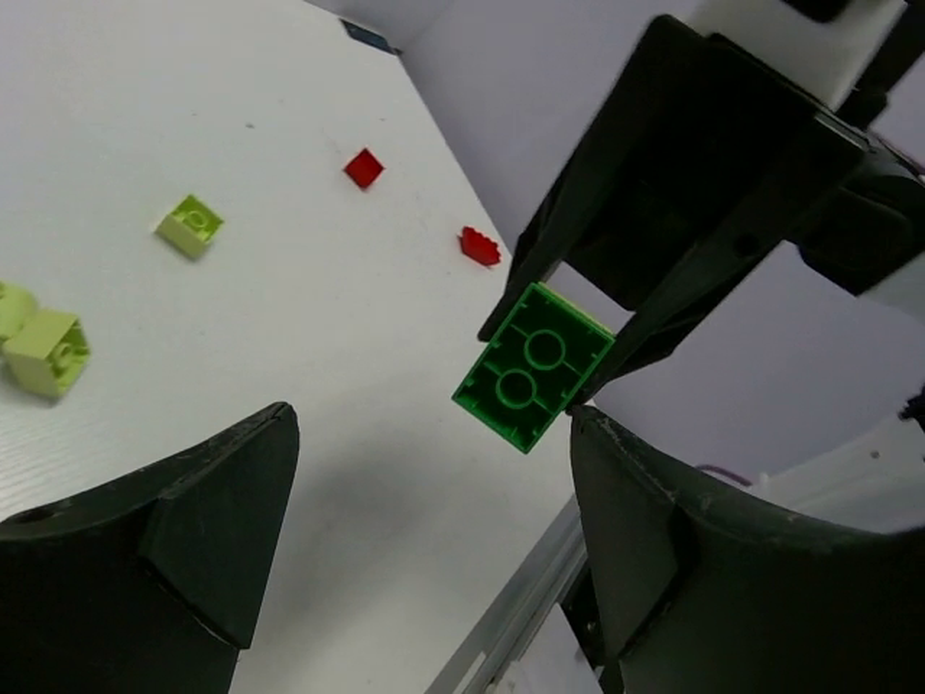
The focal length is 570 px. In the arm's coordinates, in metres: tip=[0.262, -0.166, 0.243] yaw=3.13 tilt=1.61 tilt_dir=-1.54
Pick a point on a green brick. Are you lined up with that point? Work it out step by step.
Green brick: pixel (547, 346)
Going straight down, the gripper lands at: (85, 611)
Gap right in the image ≈ 0.032 m
Gap up in the image ≈ 0.034 m
Image right, in the arm's axes = (cos(yaw), sin(yaw)) = (cos(3.13), sin(3.13)) = (-1.000, 0.012)
Image up, in the arm's axes = (-sin(yaw), cos(yaw)) = (-0.012, -1.000)
Move = gap right × image right + gap up × image up = 0.032 × (-1.000, 0.012) + 0.034 × (-0.012, -1.000) = (-0.032, -0.034) m
Target = tip + move = (0.262, -0.166) + (-0.032, -0.034) = (0.230, -0.200) m
Length of the move = √((-0.032)² + (-0.034)²) = 0.047 m
Lined up (within 0.02 m)? 0.047 ≥ 0.02, so no
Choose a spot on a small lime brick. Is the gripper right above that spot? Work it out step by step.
Small lime brick: pixel (191, 227)
Going straight down, the gripper lands at: (85, 611)
Gap right in the image ≈ -0.042 m, after correcting for the viewing angle (in raw pixels, the point is right of the landing spot)
Gap up in the image ≈ 0.243 m
Image right, in the arm's axes = (cos(yaw), sin(yaw)) = (cos(3.13), sin(3.13)) = (-1.000, 0.012)
Image up, in the arm's axes = (-sin(yaw), cos(yaw)) = (-0.012, -1.000)
Move = gap right × image right + gap up × image up = -0.042 × (-1.000, 0.012) + 0.243 × (-0.012, -1.000) = (0.039, -0.244) m
Target = tip + move = (0.262, -0.166) + (0.039, -0.244) = (0.301, -0.410) m
Length of the move = √(0.039² + (-0.244)²) = 0.247 m
Lined up (within 0.02 m)? 0.247 ≥ 0.02, so no
